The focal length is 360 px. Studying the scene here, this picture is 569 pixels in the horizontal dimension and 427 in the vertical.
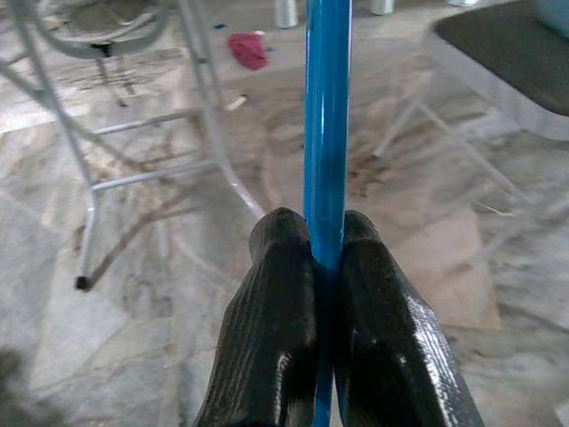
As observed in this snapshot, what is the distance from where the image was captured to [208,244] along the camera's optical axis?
923mm

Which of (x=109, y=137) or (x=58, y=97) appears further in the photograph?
(x=109, y=137)

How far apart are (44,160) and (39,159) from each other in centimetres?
2.0

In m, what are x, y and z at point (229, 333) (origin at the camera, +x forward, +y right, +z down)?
(0.059, -0.009, 0.020)

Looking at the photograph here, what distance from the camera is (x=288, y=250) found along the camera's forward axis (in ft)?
0.23

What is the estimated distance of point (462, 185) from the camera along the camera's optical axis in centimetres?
96.7

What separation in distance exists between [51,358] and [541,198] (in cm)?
125.2

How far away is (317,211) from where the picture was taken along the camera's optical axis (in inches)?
2.79

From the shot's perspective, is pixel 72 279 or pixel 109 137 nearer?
pixel 72 279

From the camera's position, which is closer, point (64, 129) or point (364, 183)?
point (64, 129)

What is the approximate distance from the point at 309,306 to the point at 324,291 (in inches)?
0.51

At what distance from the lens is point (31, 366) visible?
0.80 meters

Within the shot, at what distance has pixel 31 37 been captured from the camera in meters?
0.72

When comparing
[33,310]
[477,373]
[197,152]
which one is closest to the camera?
[477,373]

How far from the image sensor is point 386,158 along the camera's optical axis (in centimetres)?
103.6

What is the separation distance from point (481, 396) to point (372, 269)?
81.9 cm

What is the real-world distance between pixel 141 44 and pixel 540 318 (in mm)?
1040

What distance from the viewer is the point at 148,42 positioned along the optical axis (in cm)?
75.5

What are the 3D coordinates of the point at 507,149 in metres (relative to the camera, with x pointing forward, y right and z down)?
(1.029, 0.639, -0.171)

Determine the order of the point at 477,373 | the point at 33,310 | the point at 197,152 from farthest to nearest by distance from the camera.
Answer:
1. the point at 197,152
2. the point at 33,310
3. the point at 477,373

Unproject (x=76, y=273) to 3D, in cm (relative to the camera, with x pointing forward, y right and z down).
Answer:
(90.3, -52.5, 16.1)

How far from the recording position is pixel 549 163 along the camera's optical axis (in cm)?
99.4

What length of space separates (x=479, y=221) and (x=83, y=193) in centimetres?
108.8
